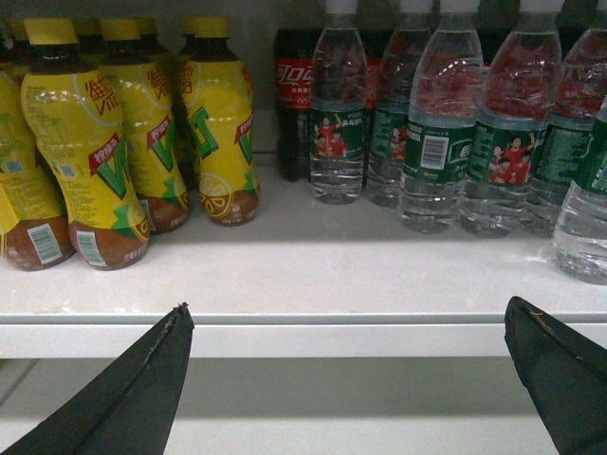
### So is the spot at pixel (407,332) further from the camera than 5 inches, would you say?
Yes.

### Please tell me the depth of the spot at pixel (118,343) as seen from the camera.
About 30.5 centimeters from the camera.

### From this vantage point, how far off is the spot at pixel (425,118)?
The camera is 35.7 centimeters from the spot at pixel (425,118).

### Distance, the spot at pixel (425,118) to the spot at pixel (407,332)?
Looks like 19.7 centimeters.

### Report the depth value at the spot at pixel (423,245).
That's 39.5 centimeters.

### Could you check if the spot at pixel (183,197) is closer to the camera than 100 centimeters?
Yes.

